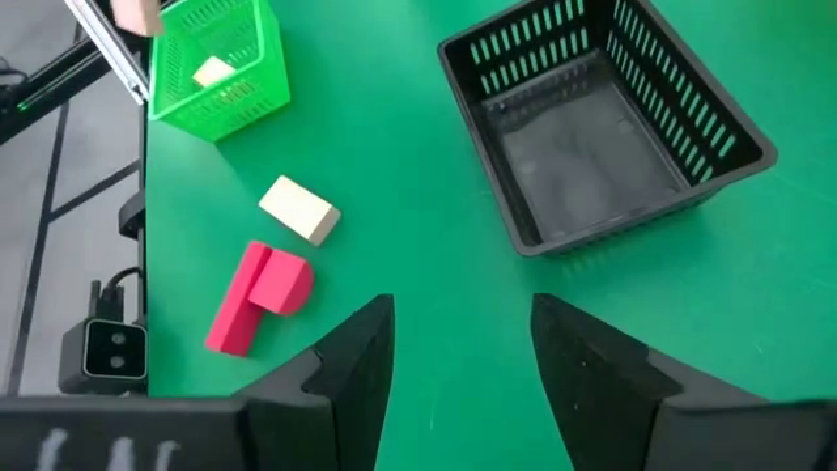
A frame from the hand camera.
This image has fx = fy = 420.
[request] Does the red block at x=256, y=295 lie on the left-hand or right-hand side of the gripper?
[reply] left
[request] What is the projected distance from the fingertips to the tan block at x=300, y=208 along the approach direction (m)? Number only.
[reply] 0.196
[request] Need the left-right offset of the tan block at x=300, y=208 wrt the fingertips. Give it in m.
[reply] 0.097 left
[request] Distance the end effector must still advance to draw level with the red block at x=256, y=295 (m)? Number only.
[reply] 0.152
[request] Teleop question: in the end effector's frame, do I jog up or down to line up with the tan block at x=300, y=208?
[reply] down
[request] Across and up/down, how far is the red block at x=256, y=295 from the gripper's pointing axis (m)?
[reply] 0.119 left / 0.077 down
